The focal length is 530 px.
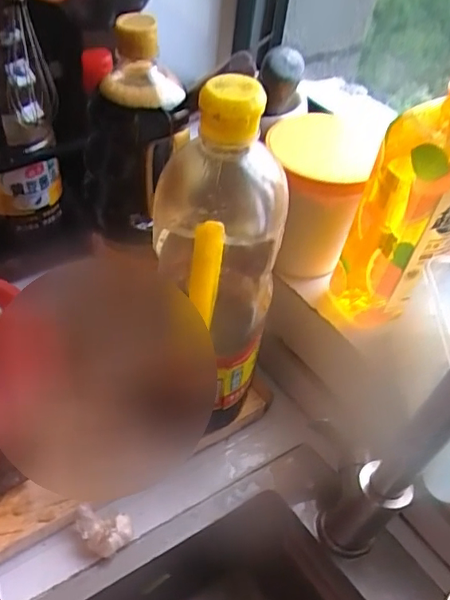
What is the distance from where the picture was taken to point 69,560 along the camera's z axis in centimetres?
44.9

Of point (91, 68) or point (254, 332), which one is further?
point (91, 68)

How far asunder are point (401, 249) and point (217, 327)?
0.574 feet

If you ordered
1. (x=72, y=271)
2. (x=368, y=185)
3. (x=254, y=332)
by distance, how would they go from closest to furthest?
(x=254, y=332) → (x=368, y=185) → (x=72, y=271)

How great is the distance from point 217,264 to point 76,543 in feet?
0.971

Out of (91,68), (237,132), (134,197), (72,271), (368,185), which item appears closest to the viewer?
(237,132)

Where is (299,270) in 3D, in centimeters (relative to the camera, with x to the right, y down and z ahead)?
(7.9, -2.6, 61.7)

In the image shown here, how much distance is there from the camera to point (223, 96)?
39.6 cm

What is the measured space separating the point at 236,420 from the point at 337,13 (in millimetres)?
701

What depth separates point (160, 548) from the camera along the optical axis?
0.466 m

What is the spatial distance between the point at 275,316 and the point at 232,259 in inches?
5.63

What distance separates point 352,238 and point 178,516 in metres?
0.321

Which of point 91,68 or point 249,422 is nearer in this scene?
point 249,422

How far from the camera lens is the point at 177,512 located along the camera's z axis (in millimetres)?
503

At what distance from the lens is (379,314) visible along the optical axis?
0.561 metres

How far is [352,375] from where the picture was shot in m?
0.708

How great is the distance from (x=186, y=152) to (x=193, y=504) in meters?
0.328

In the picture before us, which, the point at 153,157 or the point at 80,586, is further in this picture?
the point at 153,157

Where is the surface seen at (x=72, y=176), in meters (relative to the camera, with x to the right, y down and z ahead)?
(-0.190, -0.144, 0.678)

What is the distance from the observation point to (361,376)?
2.322 feet

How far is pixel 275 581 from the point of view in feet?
2.199

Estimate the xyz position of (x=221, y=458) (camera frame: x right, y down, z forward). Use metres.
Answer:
(-0.003, 0.177, 0.560)

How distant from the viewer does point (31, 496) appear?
1.521ft
